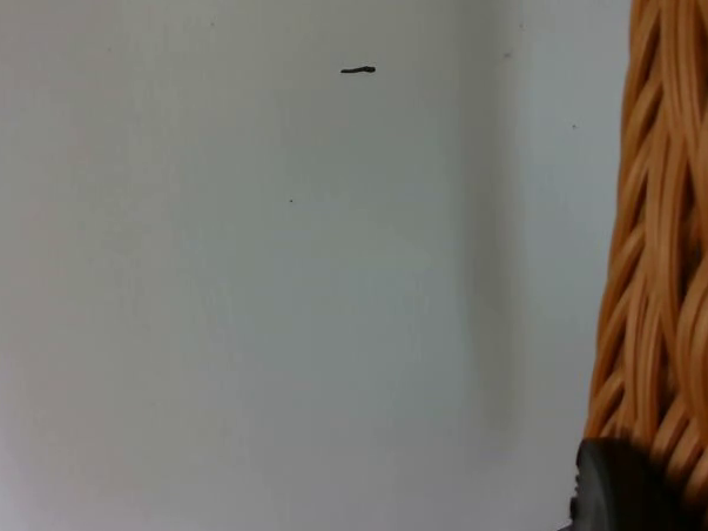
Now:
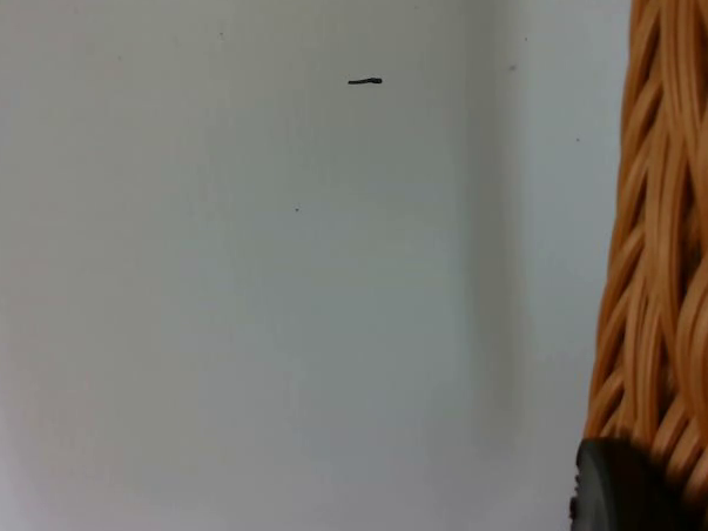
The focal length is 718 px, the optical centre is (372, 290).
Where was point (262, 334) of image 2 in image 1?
[257, 328]
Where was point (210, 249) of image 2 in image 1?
[203, 243]
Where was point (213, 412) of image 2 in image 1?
[208, 407]
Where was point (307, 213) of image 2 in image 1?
[301, 205]
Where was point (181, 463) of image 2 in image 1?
[177, 458]
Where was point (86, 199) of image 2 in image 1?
[76, 193]
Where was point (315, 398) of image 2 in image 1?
[311, 392]
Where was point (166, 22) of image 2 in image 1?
[155, 13]
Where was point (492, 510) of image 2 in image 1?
[491, 502]
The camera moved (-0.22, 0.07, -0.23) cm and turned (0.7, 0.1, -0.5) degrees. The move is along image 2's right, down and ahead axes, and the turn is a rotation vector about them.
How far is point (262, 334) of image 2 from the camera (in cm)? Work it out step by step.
In image 1: (257, 328)
Lens distortion: small
Without the rotation = (257, 328) rotated by (-0.7, -0.1, 0.5) degrees = (255, 336)
Parallax in x = 255 - 262 = -7 px, too small to triangulate
Estimated depth ≈ 28.6 cm
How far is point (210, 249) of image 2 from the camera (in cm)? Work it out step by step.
In image 1: (203, 243)
Lens distortion: small
Without the rotation = (203, 243) rotated by (-0.7, -0.1, 0.5) degrees = (202, 250)
Parallax in x = 202 - 210 = -8 px, too small to triangulate
Estimated depth ≈ 27.2 cm
